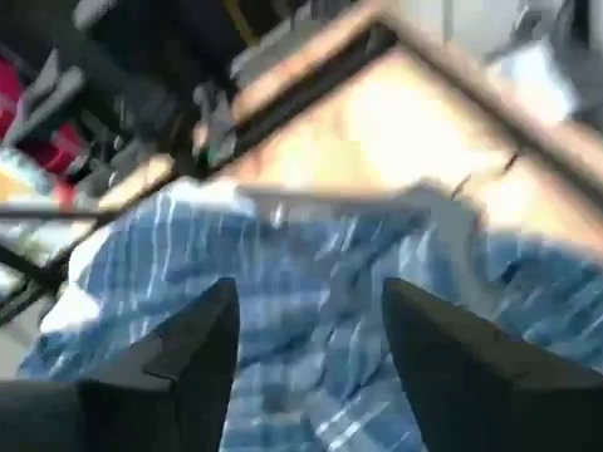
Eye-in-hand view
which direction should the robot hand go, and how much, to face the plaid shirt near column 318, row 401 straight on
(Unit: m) 0.026 to the right and 0.208 down
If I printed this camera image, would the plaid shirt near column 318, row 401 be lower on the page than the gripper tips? yes
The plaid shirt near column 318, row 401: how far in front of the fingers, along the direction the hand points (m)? 0.177
